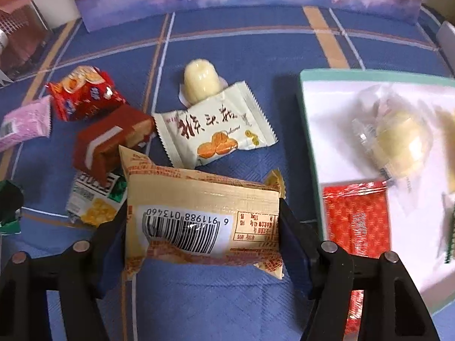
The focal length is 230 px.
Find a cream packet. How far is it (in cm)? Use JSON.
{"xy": [228, 121], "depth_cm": 18.6}
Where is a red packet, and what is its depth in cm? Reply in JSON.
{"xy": [358, 207], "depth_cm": 13.9}
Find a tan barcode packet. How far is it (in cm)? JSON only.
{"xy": [184, 216], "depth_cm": 8.7}
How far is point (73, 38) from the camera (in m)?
0.340
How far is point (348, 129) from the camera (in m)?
0.178
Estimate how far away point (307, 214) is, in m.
0.157
